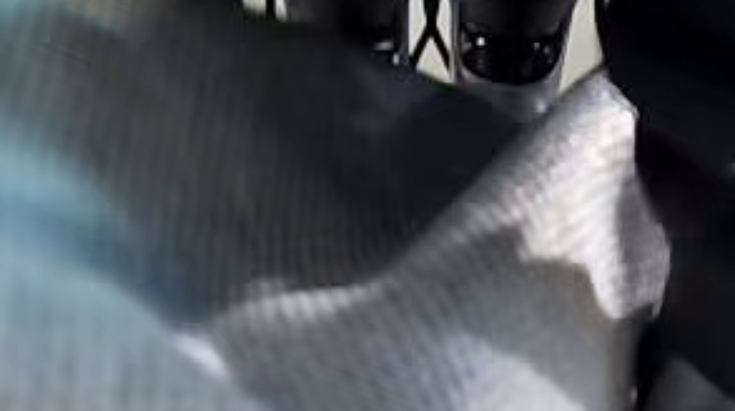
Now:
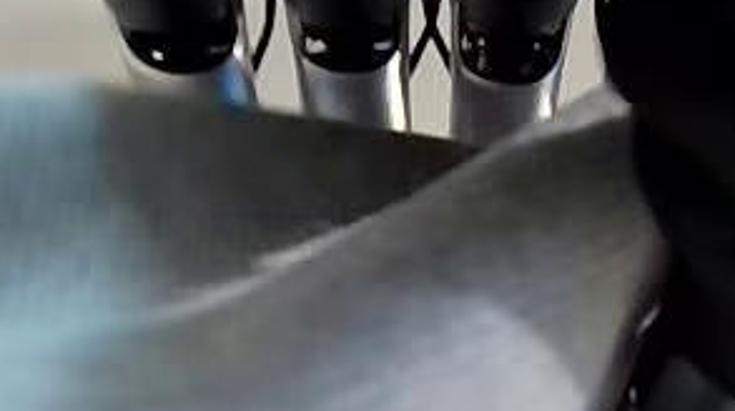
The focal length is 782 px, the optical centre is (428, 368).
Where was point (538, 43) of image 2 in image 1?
on the gripper
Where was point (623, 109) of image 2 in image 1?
on the gripper
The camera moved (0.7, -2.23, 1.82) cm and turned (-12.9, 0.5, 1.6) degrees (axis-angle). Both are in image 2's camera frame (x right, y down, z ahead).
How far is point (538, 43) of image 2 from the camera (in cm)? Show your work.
Match in image 1: it moves with the camera, so can't triangulate
Estimated depth: about 11.3 cm
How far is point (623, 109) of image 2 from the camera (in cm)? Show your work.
Match in image 1: it moves with the camera, so can't triangulate
Estimated depth: about 9.0 cm
